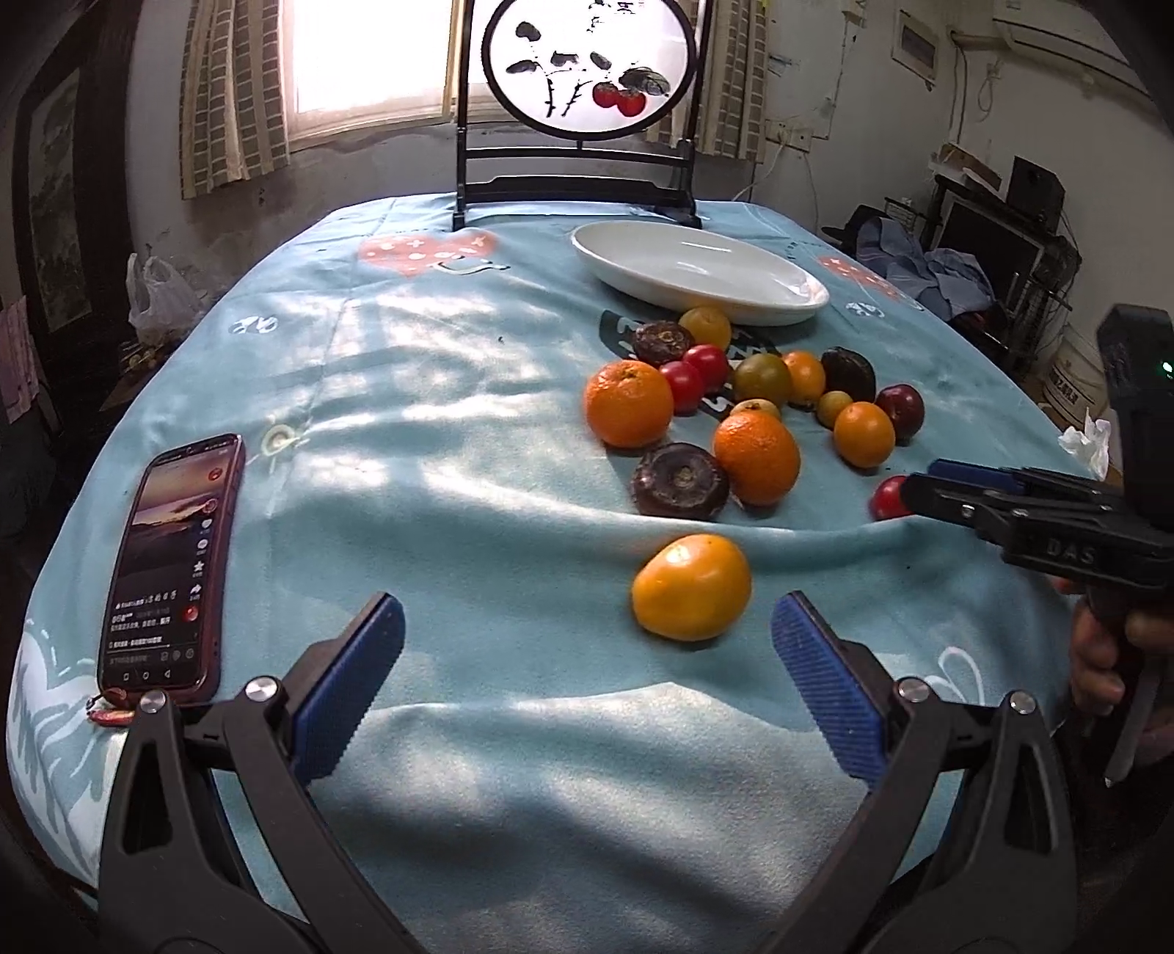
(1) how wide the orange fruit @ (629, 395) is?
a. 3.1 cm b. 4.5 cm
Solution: b. 4.5 cm
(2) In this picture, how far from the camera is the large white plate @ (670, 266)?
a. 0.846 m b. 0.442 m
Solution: b. 0.442 m
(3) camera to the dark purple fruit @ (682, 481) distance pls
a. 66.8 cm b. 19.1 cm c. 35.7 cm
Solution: b. 19.1 cm
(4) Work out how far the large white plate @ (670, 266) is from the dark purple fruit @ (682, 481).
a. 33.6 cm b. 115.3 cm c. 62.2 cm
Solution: a. 33.6 cm
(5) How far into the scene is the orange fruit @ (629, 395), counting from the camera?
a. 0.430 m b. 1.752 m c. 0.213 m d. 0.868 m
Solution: c. 0.213 m
